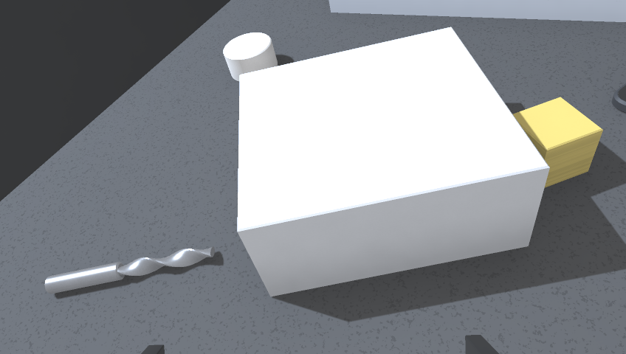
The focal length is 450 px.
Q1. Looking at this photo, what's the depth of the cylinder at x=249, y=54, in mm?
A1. 390 mm

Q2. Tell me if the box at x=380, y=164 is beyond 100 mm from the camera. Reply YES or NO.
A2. YES

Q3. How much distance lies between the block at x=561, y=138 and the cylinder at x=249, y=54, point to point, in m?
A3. 0.255 m

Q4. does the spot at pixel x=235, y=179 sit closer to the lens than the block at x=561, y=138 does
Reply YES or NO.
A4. NO

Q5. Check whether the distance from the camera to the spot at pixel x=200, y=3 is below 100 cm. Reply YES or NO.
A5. YES

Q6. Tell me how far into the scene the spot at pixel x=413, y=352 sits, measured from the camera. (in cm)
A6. 21.5 cm

